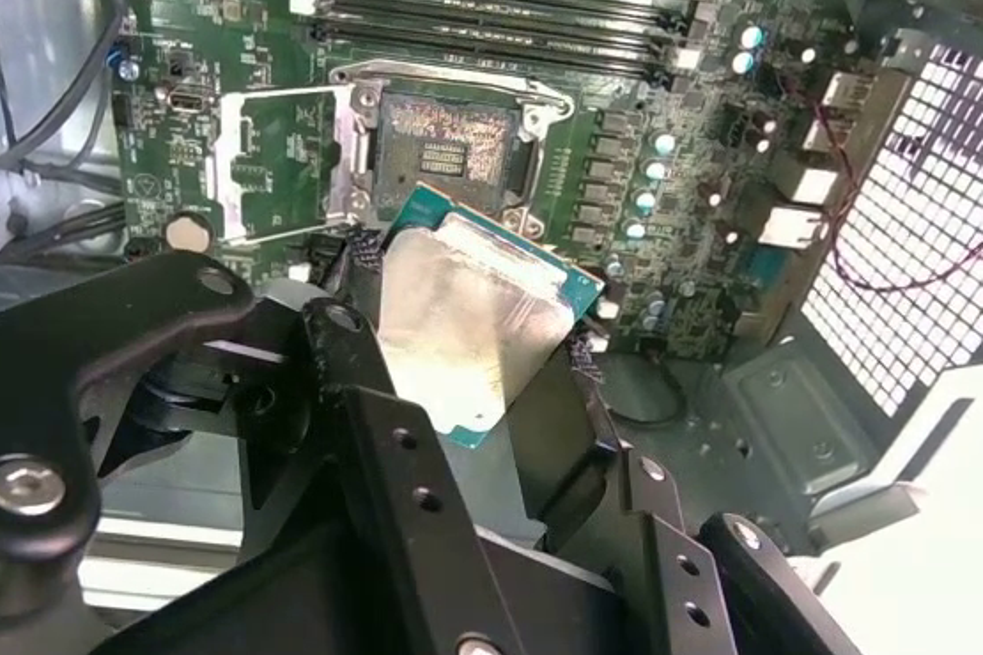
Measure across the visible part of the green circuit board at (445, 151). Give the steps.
Physical size ≈ 28.6 cm
Edge pixels: (121, 151), (778, 151)
Apparent size = 778 − 121 = 657 px
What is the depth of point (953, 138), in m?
0.23
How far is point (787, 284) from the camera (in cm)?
31.6
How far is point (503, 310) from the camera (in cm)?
14.4
